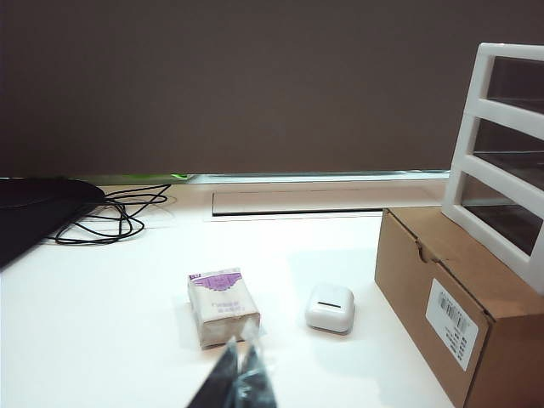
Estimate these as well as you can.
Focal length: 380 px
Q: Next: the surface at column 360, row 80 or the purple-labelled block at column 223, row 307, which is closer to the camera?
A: The purple-labelled block at column 223, row 307.
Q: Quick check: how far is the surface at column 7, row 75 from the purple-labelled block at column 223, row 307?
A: Roughly 21.1 inches.
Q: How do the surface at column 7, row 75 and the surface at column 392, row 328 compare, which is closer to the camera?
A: The surface at column 392, row 328.
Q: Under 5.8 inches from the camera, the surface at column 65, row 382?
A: No.
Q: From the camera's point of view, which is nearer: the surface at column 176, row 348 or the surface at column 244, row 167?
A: The surface at column 176, row 348.
